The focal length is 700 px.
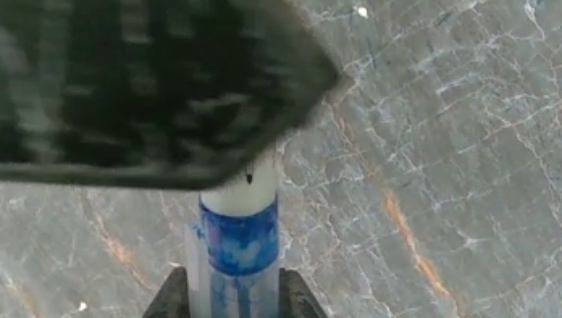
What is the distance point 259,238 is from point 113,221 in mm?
306

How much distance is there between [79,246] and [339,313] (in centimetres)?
16.5

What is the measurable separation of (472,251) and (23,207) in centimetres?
26.7

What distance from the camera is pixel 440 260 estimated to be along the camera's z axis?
1.025 feet

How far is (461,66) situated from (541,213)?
68 millimetres

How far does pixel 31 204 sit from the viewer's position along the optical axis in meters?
0.416

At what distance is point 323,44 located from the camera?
30.3 centimetres

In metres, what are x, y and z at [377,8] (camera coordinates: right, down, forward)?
(0.038, -0.061, 0.289)

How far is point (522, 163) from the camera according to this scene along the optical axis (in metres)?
0.284

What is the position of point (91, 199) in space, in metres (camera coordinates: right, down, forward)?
(-0.109, 0.023, 0.393)

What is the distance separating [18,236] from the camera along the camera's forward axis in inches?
16.98

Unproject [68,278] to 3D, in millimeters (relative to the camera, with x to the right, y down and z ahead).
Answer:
(-132, 74, 423)

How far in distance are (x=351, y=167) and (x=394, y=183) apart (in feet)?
0.069

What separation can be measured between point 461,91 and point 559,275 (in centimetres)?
8.7

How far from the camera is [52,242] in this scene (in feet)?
1.377

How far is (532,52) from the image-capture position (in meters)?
0.269

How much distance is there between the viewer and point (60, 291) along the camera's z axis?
432 mm

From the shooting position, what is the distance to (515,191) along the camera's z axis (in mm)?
288
